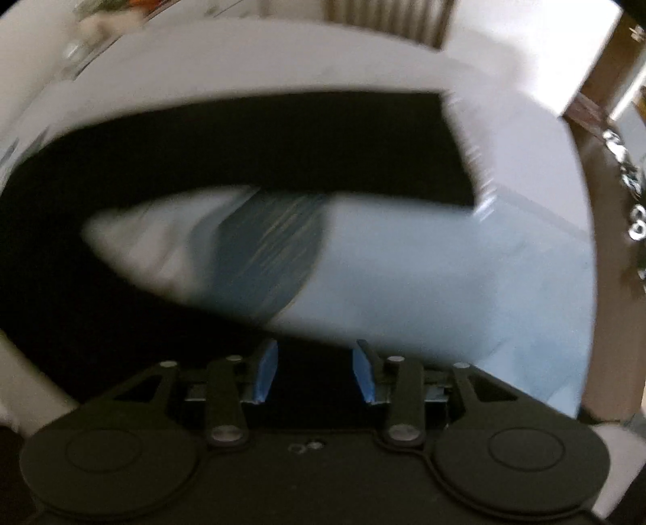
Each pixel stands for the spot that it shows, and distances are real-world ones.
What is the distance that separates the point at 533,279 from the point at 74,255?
47.4 cm

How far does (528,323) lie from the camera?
222 millimetres

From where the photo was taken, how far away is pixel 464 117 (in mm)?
282

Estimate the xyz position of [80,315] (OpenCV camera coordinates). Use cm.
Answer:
(-23.8, 3.3, 24.4)

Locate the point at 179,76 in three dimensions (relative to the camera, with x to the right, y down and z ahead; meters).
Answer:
(-0.185, -0.286, 0.321)

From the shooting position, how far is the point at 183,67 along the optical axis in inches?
12.94

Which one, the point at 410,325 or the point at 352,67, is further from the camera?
the point at 352,67

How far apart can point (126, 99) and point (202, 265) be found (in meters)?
0.31

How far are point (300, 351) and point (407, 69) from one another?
36.2 centimetres

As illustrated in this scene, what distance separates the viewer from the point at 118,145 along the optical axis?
287 millimetres

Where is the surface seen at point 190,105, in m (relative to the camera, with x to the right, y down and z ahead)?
(-0.147, -0.212, 0.298)

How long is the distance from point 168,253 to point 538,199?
38.1 centimetres

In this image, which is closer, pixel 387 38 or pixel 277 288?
pixel 277 288

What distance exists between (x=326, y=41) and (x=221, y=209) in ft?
1.00

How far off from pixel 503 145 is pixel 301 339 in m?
0.31

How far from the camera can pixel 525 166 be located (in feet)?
0.86

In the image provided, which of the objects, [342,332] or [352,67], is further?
[352,67]

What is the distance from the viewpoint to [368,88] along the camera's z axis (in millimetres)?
293

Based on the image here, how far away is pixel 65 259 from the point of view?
0.26 m

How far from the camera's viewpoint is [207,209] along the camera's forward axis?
26.1 centimetres

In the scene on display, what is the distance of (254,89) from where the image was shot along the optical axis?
29.9 centimetres
